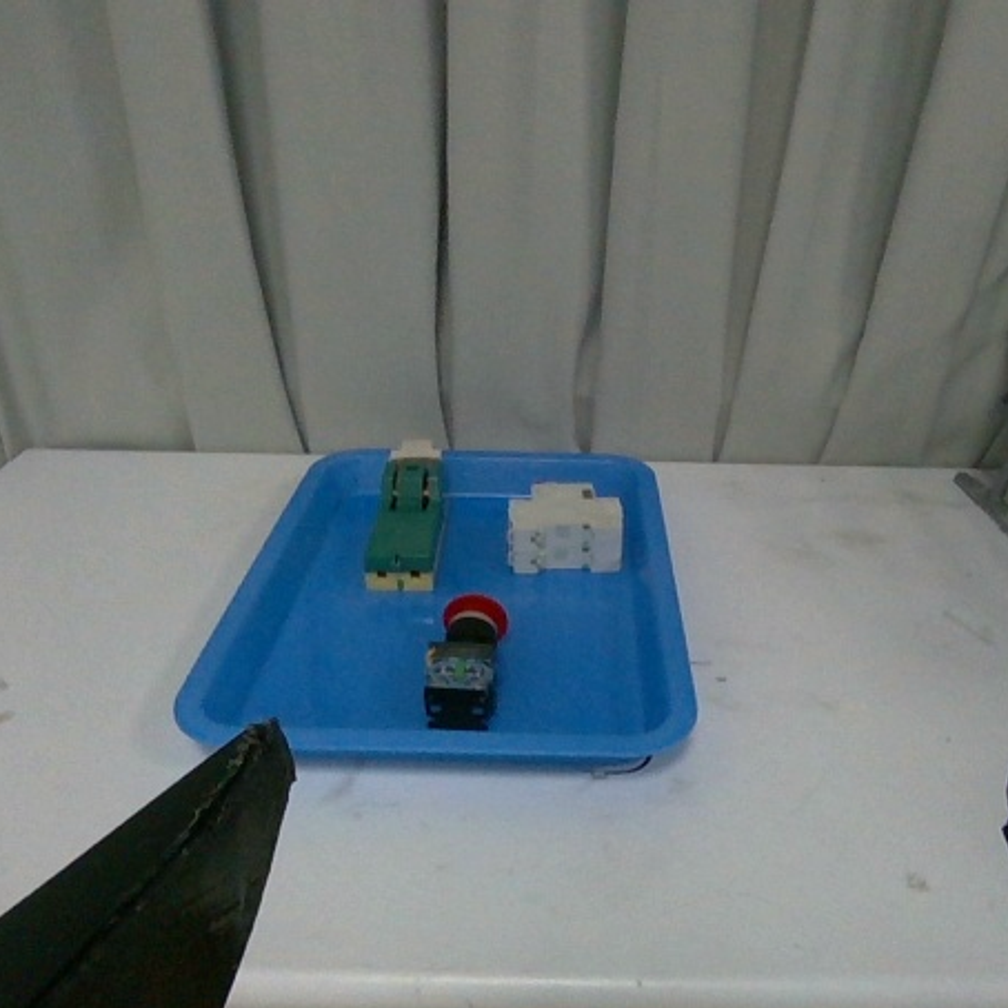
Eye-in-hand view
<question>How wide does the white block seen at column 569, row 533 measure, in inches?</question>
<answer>3.0 in</answer>
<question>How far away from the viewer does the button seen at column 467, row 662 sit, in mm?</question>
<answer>476 mm</answer>
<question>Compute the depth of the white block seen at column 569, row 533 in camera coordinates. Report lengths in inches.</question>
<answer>23.7 in</answer>
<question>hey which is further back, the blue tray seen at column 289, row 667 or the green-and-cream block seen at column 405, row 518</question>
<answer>the green-and-cream block</answer>
